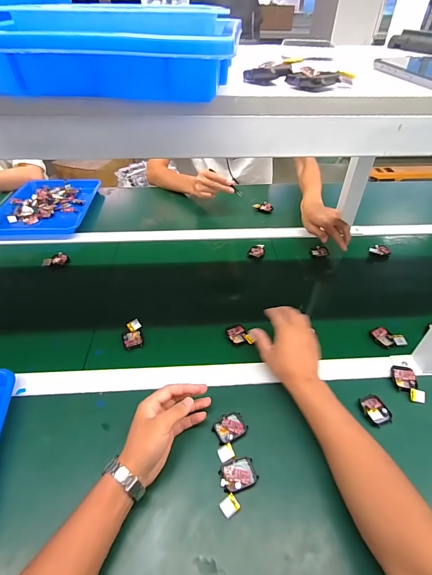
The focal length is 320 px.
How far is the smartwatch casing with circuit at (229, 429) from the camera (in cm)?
47.9
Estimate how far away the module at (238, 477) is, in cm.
43.0
